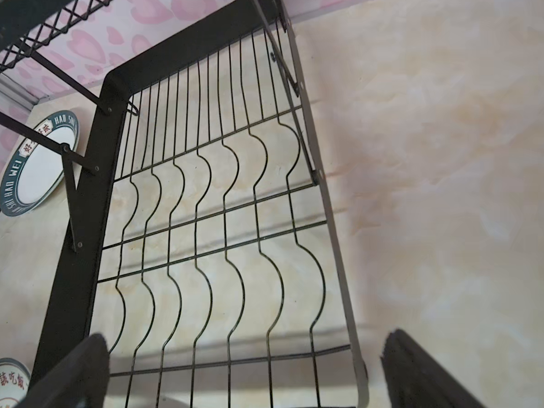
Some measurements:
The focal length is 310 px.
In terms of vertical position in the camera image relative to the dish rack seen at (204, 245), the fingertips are further down.
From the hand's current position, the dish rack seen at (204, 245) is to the left.
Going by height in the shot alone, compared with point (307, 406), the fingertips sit higher.
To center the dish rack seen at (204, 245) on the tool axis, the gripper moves 4 cm to the left and 12 cm down.
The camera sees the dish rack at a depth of 33 cm.
